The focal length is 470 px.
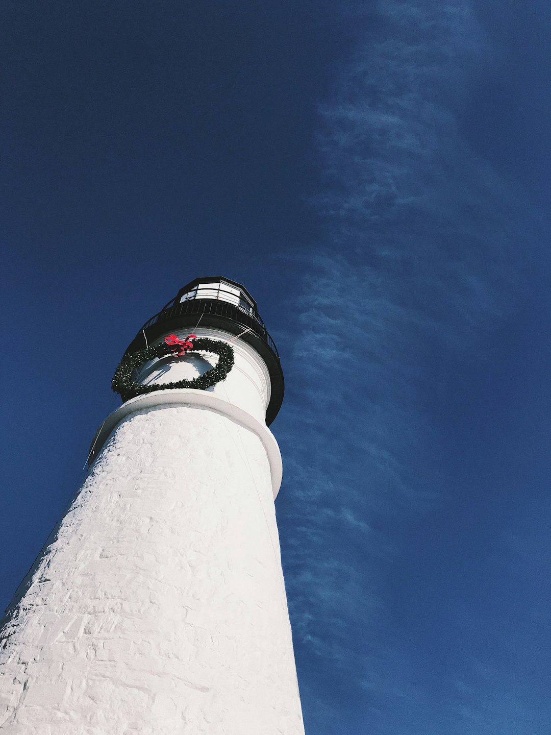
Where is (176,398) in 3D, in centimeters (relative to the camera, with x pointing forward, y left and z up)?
(934, 197, -62)

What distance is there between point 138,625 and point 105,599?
0.57m

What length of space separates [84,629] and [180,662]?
1.19 m

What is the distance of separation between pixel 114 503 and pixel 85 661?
242 cm

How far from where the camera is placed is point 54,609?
568cm

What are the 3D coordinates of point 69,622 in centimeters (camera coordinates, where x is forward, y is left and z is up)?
(548, 240, -298)

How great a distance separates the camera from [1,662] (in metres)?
5.29

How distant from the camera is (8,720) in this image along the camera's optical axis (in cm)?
463

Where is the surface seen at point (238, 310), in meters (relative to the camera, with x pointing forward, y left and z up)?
(13.69, 1.09, 1.67)

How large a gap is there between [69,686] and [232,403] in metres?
5.51

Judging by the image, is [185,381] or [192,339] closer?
[185,381]

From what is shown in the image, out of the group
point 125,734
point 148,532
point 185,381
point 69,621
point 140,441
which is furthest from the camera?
point 185,381

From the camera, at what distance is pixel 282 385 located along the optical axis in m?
14.3

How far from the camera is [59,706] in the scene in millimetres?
4684

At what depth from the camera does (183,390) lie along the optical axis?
9.34m

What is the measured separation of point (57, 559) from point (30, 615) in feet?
2.67

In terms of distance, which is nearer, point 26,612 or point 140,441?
point 26,612

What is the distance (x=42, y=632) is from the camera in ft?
17.8

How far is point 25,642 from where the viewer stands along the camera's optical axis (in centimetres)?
540

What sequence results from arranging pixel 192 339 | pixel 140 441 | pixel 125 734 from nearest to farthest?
1. pixel 125 734
2. pixel 140 441
3. pixel 192 339

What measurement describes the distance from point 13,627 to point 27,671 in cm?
91

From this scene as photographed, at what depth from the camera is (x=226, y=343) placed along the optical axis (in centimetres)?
1184

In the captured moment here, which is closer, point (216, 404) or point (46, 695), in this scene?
point (46, 695)
